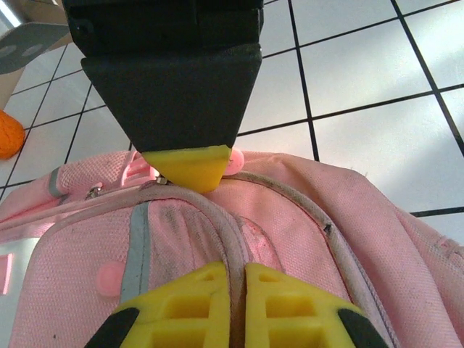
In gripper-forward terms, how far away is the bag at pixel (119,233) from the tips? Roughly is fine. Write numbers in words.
Three centimetres.

